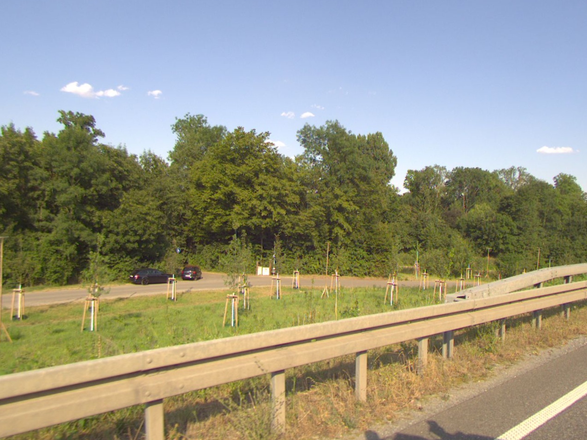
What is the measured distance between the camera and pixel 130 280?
45406mm

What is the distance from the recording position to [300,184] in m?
55.2

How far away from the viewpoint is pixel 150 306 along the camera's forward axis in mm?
33814

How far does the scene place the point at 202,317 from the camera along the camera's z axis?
26.2 metres

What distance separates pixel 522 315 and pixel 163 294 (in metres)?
34.4

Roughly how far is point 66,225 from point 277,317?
24130 mm

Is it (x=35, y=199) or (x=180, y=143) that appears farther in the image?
(x=180, y=143)

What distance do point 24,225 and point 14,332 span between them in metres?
27.2

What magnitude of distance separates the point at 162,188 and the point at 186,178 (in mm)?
3213

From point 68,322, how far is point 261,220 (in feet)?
95.9

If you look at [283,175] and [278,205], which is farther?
[283,175]

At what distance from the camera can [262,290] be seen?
1723 inches

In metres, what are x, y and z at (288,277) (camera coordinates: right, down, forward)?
(-0.61, 6.57, 54.28)

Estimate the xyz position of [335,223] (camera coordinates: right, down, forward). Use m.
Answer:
(5.28, 0.44, 57.54)

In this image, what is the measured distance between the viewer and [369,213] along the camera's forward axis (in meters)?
57.7

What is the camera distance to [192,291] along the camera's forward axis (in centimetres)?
4161

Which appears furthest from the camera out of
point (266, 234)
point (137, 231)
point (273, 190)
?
point (266, 234)

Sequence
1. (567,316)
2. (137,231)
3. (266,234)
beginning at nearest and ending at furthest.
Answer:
1. (567,316)
2. (137,231)
3. (266,234)

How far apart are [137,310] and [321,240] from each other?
32.6 m

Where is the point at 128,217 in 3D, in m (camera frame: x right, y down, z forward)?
(-15.50, -0.19, 43.05)

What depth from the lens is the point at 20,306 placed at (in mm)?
27724

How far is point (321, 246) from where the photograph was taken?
188 ft

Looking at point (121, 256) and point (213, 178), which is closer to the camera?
point (121, 256)
